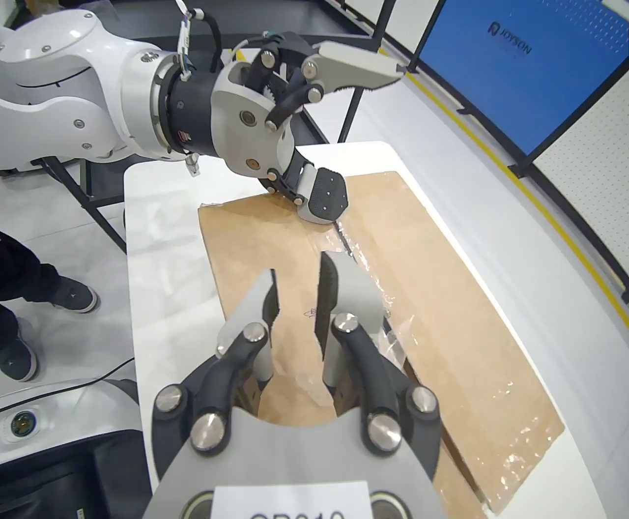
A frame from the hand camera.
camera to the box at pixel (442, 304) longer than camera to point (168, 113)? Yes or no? Yes.
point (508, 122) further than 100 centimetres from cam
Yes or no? Yes.
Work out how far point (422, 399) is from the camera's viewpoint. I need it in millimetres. About 66 millimetres.
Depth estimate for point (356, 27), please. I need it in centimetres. Around 53 centimetres.
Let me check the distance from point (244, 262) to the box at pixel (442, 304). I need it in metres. It's about 0.18 metres.
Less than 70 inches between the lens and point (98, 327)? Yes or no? Yes.
